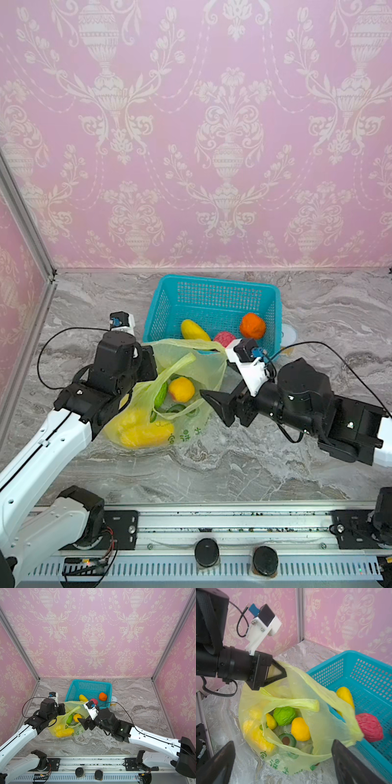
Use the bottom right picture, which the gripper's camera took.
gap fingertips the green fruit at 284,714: 257 millimeters
